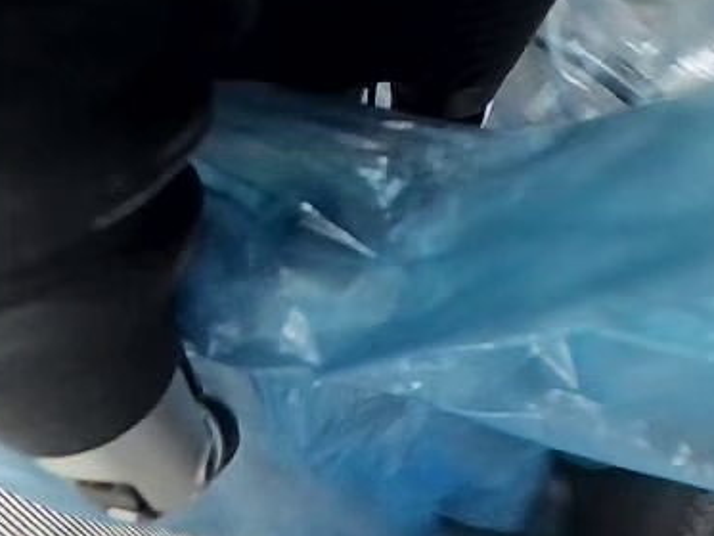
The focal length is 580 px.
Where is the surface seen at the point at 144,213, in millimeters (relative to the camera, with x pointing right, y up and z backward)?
(-25, 6, -66)

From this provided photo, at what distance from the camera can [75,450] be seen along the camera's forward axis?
3.25 inches

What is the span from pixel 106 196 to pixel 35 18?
0.058ft

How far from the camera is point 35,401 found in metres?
0.07

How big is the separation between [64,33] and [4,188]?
0.01 meters

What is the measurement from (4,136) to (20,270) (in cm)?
1.7

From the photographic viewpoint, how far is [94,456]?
86 millimetres

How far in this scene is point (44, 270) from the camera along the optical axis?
2.29 inches

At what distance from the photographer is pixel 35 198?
0.168ft

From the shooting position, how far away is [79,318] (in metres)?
0.07

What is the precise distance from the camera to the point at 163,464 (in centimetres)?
9.6

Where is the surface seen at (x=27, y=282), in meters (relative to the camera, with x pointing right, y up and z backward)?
(-0.036, -0.002, -0.059)

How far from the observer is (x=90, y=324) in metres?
0.07

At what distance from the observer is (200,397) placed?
99 millimetres

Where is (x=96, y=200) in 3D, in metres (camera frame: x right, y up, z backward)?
(-0.026, 0.007, -0.056)
